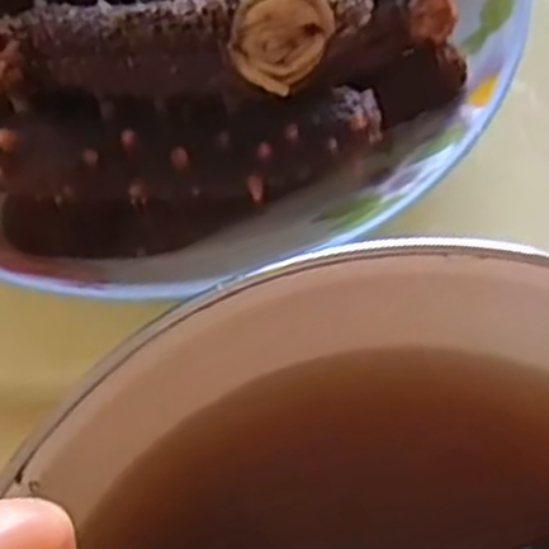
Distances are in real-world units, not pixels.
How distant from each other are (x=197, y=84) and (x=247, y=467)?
0.09 m

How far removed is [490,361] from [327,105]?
7.0 centimetres

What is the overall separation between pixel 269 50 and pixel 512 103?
0.10 meters

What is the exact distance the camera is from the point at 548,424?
0.24 m

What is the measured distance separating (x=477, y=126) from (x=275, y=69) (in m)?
0.05

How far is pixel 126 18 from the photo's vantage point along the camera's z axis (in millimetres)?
210

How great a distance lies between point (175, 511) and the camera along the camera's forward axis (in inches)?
9.07

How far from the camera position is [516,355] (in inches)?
9.11

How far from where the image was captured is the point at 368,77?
9.78 inches

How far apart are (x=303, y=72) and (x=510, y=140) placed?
0.278 feet

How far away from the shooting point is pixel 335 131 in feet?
0.74

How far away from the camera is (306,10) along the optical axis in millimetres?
215

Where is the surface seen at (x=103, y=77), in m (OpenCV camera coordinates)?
(-0.038, -0.044, 0.213)

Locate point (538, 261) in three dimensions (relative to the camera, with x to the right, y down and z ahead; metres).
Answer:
(0.056, -0.003, 0.220)

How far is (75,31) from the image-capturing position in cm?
20.9

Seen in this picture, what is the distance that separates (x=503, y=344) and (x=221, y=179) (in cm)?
7.5

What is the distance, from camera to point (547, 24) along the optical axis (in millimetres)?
299

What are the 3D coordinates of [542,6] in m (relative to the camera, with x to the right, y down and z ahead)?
(0.079, -0.080, 0.302)
